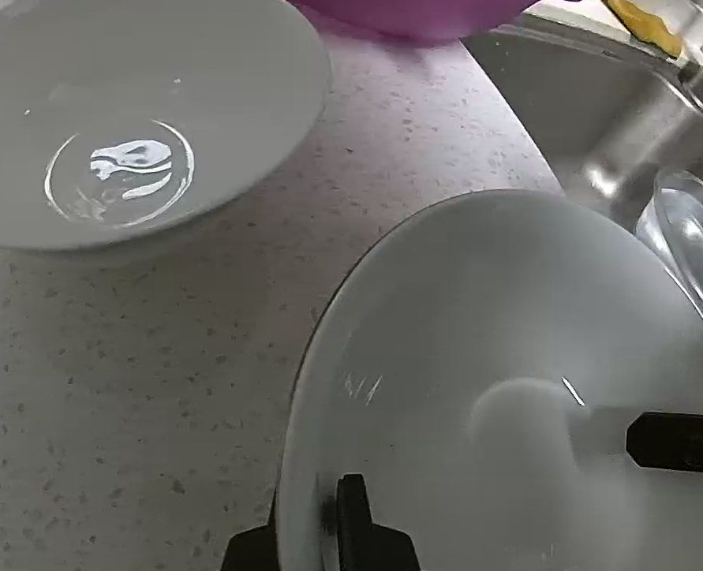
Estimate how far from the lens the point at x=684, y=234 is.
0.746 m from the camera.
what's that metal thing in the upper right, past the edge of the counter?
It's a stainless steel sink basin.
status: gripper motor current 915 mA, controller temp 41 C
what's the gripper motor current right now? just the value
915 mA
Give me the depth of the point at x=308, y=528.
Its depth is about 0.082 m.
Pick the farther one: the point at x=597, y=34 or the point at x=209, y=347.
That would be the point at x=597, y=34.
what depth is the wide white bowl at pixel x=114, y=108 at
0.165 m.
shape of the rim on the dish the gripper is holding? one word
round
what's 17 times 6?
17 times 6 is 102.
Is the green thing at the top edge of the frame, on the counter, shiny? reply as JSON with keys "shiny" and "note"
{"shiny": null, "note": "There's no green thing at the top edge; the object there on the counter is purple."}
